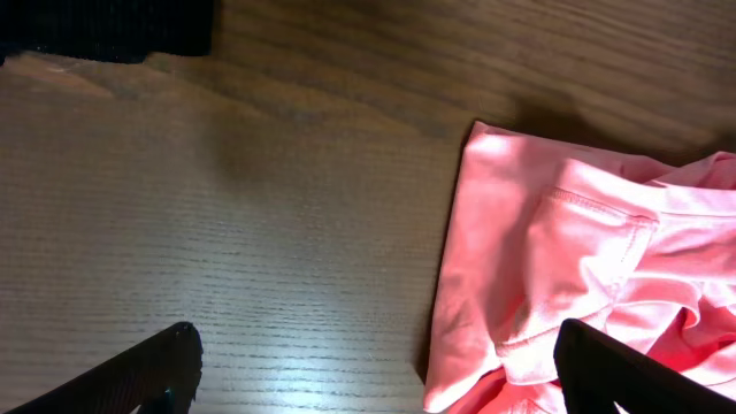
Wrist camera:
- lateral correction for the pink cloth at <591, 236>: right
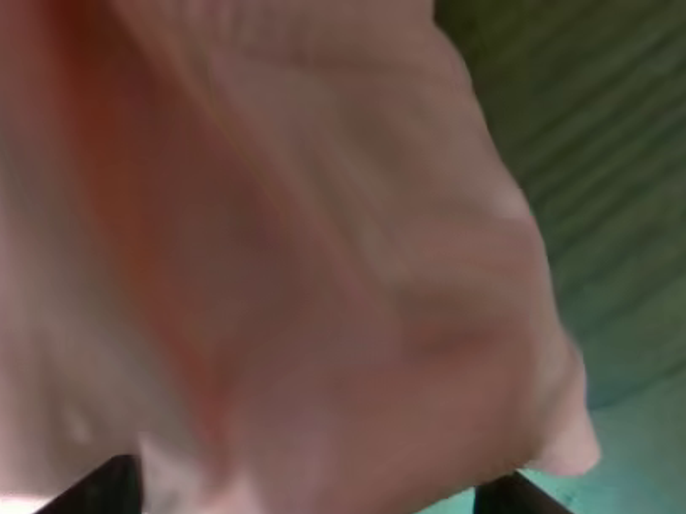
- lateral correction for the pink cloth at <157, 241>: left
